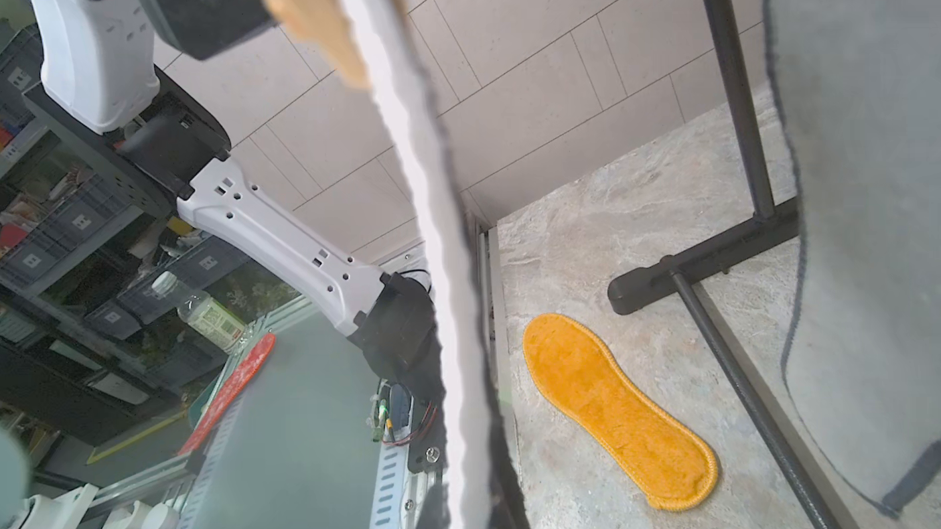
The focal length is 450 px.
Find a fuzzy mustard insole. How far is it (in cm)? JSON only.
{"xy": [660, 452], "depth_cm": 36.7}
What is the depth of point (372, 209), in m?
0.817
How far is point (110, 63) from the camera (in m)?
0.306
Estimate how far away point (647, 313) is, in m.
0.468
